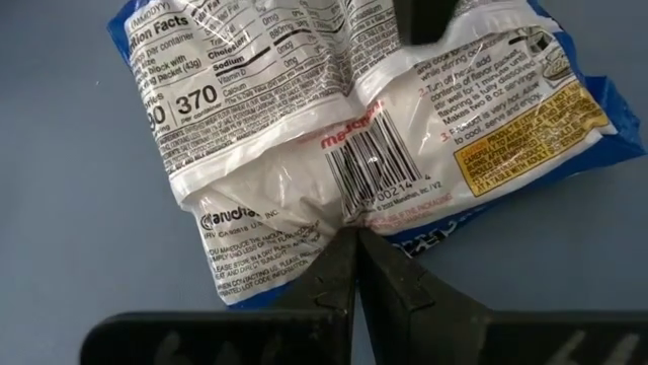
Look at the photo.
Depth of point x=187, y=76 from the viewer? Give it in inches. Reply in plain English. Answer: Close to 3.7 inches.
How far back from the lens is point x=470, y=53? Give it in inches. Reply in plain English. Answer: Approximately 3.5 inches.
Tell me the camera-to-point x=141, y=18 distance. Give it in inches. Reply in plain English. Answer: 3.7 inches or so.
